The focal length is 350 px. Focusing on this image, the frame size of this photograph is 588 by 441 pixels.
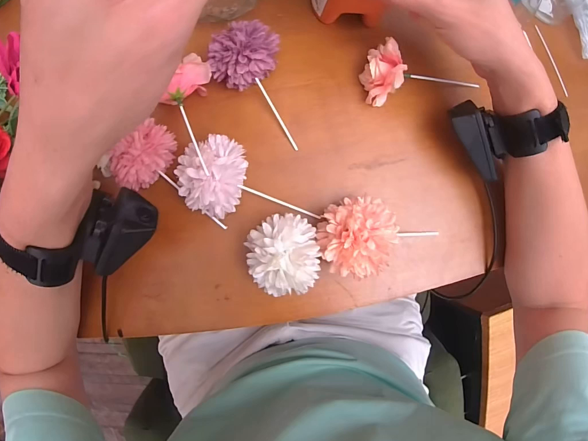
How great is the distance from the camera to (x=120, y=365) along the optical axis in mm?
1044

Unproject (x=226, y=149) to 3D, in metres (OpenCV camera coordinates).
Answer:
(-0.053, -0.055, 0.266)

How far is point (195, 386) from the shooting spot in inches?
19.16

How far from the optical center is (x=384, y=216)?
265 millimetres

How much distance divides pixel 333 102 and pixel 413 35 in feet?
0.355

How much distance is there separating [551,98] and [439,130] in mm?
125

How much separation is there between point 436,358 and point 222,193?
47.6 cm

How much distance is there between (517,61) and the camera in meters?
0.192

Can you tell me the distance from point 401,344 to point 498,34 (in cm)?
44.6

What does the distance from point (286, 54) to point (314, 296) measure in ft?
0.735

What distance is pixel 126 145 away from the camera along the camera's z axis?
0.850ft

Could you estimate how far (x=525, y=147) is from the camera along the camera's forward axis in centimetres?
22.8

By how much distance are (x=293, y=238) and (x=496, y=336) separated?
0.451m

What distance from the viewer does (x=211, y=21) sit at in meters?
0.290

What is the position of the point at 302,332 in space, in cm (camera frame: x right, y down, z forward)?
(1.3, 16.5, 49.9)

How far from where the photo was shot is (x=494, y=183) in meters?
0.288

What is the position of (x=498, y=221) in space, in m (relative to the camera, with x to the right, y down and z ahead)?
(0.196, 0.004, 0.298)

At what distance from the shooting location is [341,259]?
26.6cm
